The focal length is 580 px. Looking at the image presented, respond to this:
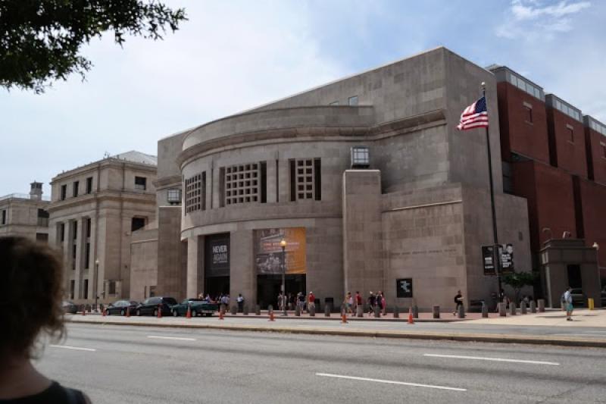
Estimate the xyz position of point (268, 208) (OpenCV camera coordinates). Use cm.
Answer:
(-276, 55, 4616)

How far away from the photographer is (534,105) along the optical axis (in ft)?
178

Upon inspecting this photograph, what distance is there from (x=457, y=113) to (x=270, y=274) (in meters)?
19.3

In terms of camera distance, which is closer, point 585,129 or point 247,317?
point 247,317

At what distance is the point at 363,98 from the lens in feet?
158

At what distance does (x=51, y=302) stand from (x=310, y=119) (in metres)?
44.8

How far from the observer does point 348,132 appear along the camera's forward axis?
46.3m

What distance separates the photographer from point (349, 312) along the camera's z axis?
39.2 m

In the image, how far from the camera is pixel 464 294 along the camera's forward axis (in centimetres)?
3741

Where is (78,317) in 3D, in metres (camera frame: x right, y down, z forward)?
(-16.62, 8.58, 42.62)

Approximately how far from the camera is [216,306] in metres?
43.7

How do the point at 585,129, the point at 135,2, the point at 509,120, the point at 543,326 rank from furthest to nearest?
the point at 585,129
the point at 509,120
the point at 543,326
the point at 135,2

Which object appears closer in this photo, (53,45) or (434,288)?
(53,45)

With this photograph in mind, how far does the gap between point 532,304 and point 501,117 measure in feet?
69.7

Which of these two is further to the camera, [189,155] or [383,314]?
[189,155]

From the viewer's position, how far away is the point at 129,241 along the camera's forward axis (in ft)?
260

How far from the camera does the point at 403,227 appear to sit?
4075 cm

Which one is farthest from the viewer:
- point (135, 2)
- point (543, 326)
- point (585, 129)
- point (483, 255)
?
point (585, 129)

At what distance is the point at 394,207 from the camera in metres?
41.4

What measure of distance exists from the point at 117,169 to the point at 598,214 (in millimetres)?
60167

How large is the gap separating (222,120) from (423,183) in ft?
60.1

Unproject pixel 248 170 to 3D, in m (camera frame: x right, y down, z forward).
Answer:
(-4.59, -2.60, 48.16)

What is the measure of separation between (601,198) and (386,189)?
30.2 metres
